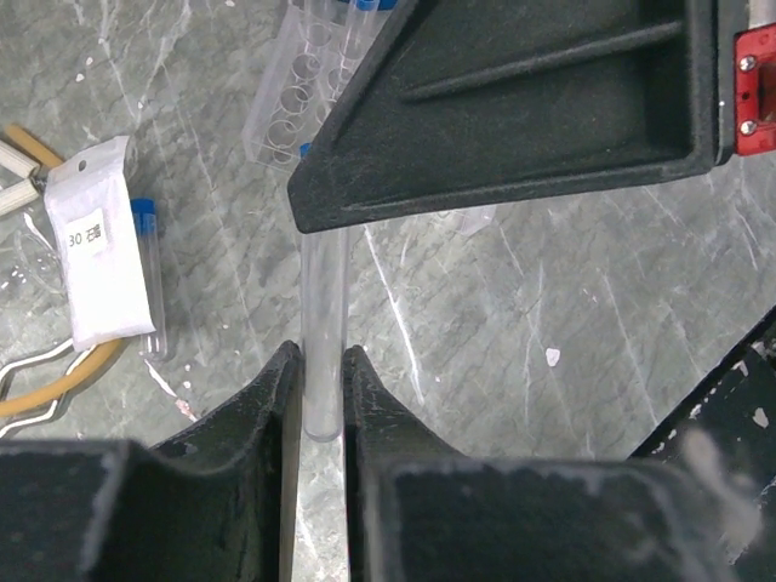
Where would the white packet at (86, 188) land, bottom or top, once the image is given a quarter-turn counterclockwise?
a) bottom
b) top
a
Would a small rightward step of the gripper, as seen by the wrist camera, shrink its side-to-side gap to the white packet at (86, 188)?
a) no
b) yes
a
